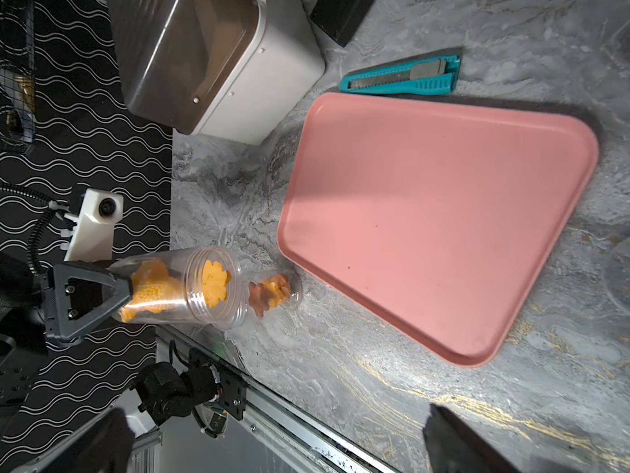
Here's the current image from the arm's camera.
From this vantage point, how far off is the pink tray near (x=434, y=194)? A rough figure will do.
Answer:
About 0.32 m
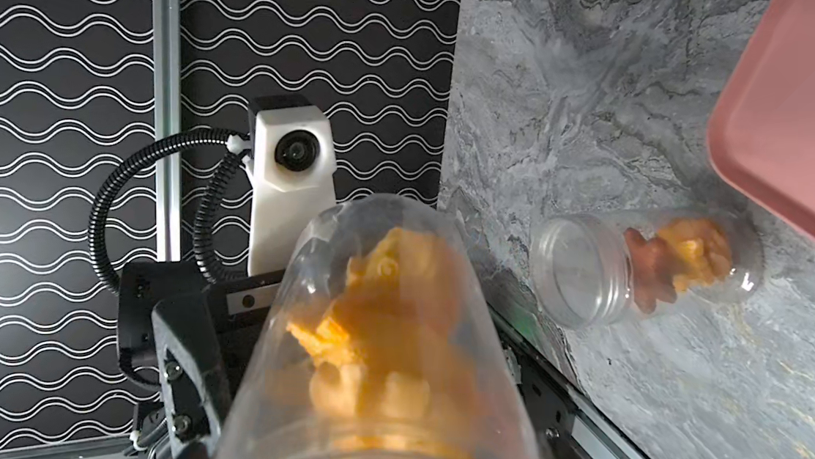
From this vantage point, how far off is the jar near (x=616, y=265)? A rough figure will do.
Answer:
About 0.28 m
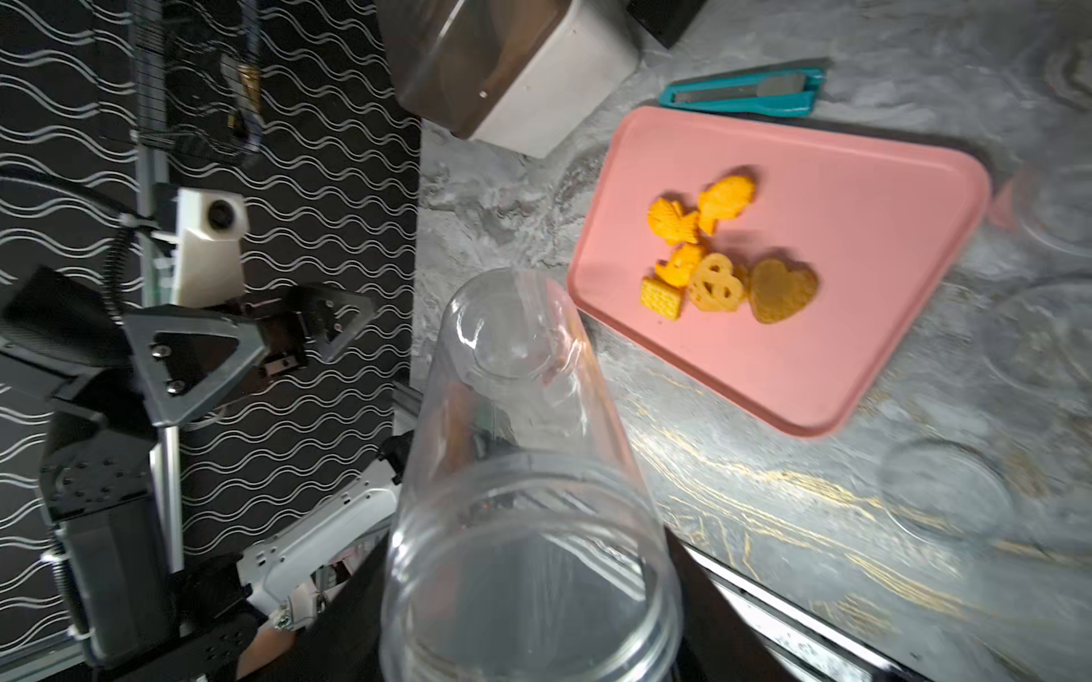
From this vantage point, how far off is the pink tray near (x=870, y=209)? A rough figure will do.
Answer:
About 0.29 m
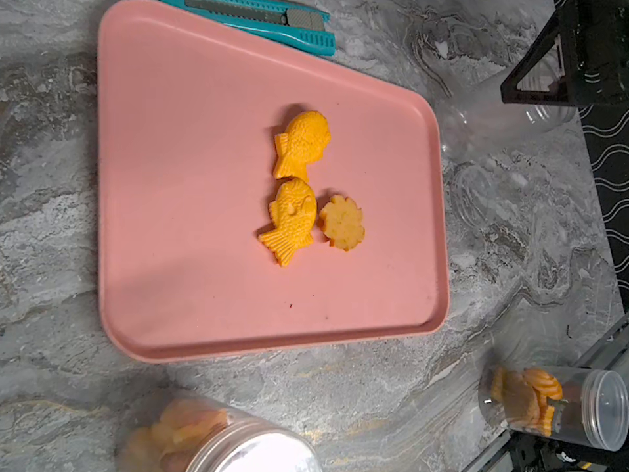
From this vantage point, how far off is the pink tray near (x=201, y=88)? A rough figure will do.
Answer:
About 0.31 m
